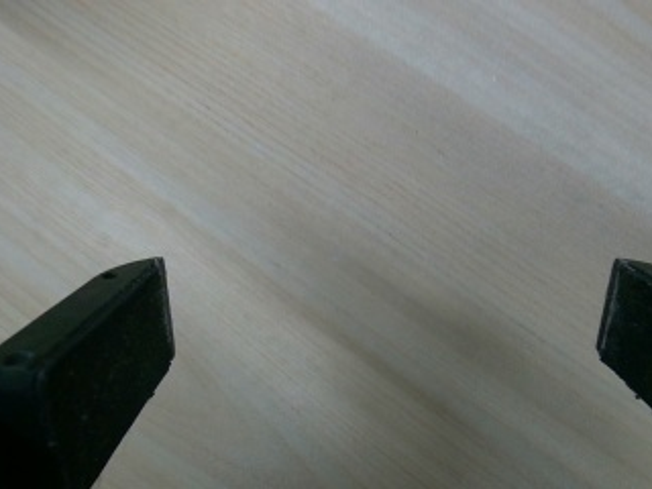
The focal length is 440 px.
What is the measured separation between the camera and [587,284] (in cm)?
13.4

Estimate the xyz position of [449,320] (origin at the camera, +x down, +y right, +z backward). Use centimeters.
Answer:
(2.5, 4.0, -14.1)

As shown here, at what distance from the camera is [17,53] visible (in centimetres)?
16.9

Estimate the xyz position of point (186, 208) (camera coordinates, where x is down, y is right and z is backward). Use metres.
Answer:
(-0.012, -0.049, -0.157)

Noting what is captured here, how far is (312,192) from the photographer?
14.9cm

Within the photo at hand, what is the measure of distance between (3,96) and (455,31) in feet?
0.543

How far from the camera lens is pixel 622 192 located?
132 mm

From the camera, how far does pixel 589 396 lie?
13.4cm

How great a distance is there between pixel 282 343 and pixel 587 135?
4.69 inches

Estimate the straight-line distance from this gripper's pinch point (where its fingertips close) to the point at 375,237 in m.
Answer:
0.035

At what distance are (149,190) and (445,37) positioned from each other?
11.3 centimetres

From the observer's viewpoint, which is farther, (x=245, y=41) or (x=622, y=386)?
(x=245, y=41)

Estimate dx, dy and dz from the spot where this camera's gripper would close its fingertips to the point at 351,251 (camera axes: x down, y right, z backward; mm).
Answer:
(-4, -5, -35)

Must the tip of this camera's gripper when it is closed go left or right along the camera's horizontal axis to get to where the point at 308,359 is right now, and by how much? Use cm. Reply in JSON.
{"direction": "left", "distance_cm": 2.0}

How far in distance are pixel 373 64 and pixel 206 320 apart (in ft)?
0.341

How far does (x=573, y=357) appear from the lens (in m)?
0.135

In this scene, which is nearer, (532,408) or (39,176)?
(532,408)

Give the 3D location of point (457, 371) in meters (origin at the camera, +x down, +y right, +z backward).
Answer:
(0.041, 0.042, -0.141)

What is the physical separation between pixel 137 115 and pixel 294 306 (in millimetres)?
88

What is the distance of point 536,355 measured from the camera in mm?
137

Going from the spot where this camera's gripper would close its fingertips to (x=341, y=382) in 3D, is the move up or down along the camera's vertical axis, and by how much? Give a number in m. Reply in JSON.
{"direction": "down", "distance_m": 0.039}

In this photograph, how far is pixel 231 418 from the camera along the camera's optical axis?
154mm

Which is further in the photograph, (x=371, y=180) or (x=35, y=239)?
(x=35, y=239)

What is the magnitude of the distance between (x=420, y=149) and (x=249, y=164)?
58 mm

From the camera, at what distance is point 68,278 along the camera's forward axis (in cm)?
16.5
